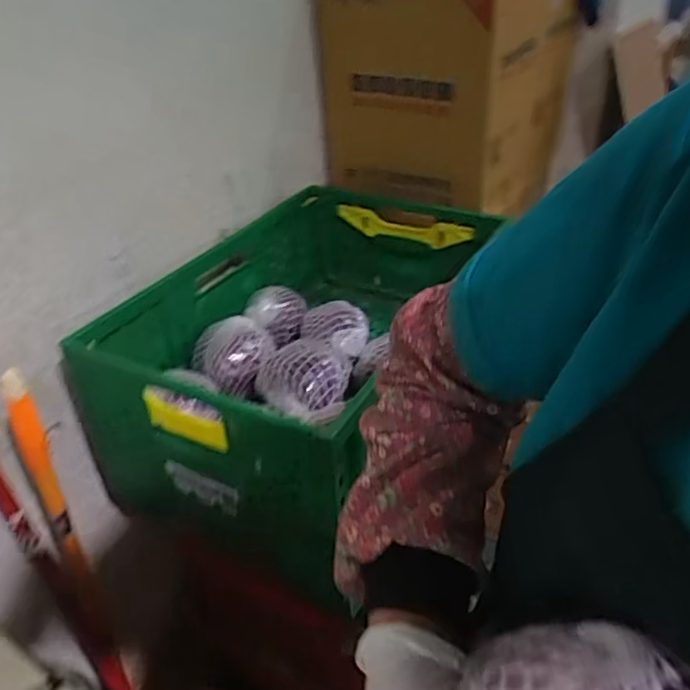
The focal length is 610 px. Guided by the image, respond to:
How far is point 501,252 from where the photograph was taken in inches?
12.83

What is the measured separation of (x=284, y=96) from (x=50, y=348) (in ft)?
2.12

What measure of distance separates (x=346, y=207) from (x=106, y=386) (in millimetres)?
562

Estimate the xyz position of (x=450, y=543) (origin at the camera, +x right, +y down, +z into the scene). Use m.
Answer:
(0.058, 0.109, 0.336)

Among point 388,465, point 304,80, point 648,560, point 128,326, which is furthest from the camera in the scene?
point 304,80

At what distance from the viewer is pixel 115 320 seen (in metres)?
0.82

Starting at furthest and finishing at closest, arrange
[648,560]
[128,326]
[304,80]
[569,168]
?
[569,168] > [304,80] > [128,326] > [648,560]

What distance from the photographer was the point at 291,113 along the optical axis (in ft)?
4.05

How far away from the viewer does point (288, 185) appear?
1475 millimetres

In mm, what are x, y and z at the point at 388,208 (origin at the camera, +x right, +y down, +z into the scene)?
(76, -240, 1074)

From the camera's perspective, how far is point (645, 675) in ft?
0.76

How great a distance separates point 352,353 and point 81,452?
443mm

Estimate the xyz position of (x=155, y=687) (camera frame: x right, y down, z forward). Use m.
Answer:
(-0.350, 0.630, 1.129)

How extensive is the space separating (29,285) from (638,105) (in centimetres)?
124.8

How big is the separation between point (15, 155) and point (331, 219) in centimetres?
59.2

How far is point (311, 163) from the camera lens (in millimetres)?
1436

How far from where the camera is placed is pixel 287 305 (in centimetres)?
99.9

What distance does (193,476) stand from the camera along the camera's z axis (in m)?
0.76

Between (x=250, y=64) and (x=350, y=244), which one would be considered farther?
(x=350, y=244)

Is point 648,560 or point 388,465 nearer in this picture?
point 648,560

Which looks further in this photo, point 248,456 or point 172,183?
point 172,183

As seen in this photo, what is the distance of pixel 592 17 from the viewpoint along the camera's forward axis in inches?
46.11

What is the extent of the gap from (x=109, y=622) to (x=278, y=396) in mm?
611
